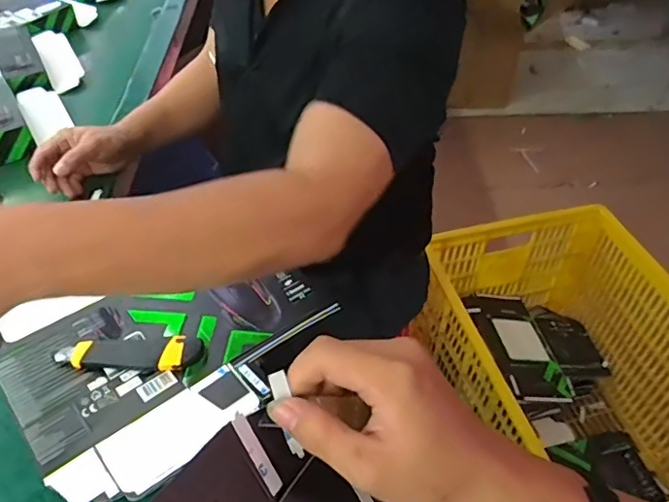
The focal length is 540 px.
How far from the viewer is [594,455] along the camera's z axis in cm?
130.6

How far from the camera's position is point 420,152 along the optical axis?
0.84 m

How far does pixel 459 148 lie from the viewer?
6.971ft

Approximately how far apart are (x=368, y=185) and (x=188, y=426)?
0.30 metres

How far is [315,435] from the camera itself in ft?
0.93

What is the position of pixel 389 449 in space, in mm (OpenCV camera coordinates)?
(29, 104, 280)

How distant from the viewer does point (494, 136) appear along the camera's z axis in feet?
7.58

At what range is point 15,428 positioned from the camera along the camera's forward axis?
562 millimetres

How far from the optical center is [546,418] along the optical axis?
1.36m

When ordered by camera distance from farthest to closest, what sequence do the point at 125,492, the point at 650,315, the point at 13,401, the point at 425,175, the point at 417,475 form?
the point at 650,315
the point at 425,175
the point at 13,401
the point at 125,492
the point at 417,475

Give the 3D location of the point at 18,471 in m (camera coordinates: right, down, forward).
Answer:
(-0.317, 0.222, 0.533)

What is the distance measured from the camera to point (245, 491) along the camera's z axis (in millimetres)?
268

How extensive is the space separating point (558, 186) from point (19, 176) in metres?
2.10

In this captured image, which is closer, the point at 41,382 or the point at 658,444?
the point at 41,382

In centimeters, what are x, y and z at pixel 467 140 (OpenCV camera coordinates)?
(53.3, -44.0, 219.4)

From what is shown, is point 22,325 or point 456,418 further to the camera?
point 22,325

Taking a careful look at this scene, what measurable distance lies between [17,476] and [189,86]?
25.35 inches

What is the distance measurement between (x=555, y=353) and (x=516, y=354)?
0.342 feet

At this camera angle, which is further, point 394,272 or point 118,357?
point 394,272

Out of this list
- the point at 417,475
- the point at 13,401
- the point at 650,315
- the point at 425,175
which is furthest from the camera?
the point at 650,315

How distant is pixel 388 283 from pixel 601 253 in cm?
72.8

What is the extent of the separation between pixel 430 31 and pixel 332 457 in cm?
57.3

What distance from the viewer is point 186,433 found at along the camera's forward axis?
1.780 ft
